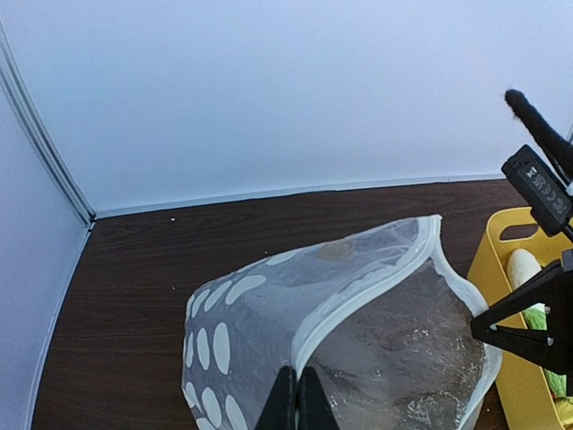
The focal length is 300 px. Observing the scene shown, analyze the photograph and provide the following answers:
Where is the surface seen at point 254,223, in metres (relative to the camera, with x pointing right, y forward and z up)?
(-0.068, 0.521, 0.001)

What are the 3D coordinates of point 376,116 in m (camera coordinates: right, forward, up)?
(0.145, 0.493, 0.190)

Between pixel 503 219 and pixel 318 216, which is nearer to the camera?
pixel 503 219

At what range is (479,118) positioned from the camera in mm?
494

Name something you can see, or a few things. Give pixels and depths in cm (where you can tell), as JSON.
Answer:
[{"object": "yellow basket", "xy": [499, 270], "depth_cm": 28.5}, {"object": "bag", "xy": [260, 313]}, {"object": "zipper", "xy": [354, 304]}]

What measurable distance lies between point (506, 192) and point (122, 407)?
785mm

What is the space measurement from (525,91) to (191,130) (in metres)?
0.658

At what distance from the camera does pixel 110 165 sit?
521mm

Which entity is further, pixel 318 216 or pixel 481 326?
pixel 318 216

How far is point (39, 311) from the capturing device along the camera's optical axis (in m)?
0.389

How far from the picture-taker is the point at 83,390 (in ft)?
1.038

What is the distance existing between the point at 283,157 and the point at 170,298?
1.029 ft

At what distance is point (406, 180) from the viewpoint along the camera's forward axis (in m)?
0.577

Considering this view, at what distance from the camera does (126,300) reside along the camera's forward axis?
1.390 feet

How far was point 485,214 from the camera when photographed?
494 millimetres

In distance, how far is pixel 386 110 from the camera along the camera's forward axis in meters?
0.486

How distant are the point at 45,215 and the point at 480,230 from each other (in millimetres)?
839

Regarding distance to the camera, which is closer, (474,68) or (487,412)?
(487,412)
